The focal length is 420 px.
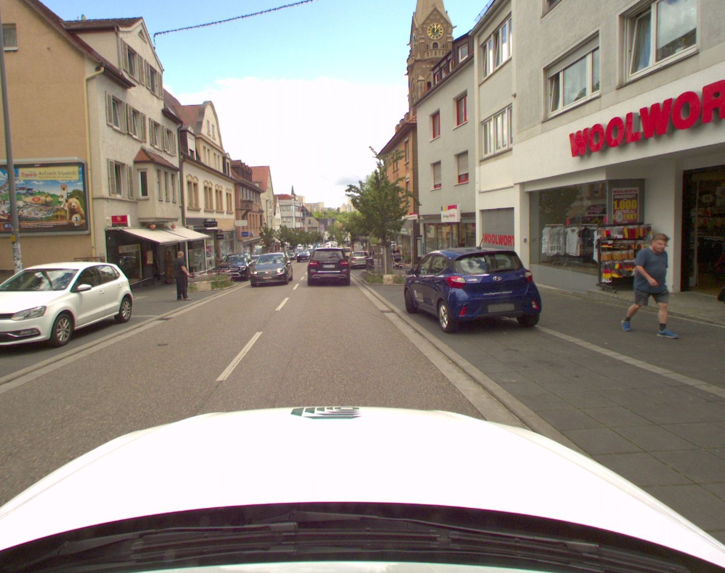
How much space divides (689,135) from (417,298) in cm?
554

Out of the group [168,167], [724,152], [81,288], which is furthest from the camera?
[168,167]

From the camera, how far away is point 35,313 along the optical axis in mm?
6610

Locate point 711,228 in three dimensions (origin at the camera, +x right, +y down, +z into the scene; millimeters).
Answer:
(8821, -1523, 11621)

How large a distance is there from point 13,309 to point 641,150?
1184 cm

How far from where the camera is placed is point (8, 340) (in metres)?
6.29

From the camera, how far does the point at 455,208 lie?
20292mm

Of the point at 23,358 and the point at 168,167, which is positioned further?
the point at 168,167

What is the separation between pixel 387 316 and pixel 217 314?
4.33m

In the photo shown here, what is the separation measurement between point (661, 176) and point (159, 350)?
11.0 m

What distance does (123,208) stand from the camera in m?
17.6

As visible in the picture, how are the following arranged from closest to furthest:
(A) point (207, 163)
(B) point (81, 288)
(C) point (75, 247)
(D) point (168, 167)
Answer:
(B) point (81, 288) → (C) point (75, 247) → (D) point (168, 167) → (A) point (207, 163)

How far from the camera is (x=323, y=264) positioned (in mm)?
17360

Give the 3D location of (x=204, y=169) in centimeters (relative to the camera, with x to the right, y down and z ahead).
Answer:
(-1224, -887, 3031)

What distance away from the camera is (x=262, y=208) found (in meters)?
69.3

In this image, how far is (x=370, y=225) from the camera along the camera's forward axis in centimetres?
2011

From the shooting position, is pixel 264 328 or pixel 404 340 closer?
pixel 404 340

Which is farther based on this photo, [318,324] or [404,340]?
[318,324]

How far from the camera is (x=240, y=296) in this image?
14833 millimetres

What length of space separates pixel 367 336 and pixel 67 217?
15.0m

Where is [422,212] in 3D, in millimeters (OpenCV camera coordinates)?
(3613, -4613, 26409)

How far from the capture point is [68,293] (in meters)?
7.31

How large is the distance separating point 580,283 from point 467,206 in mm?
9614
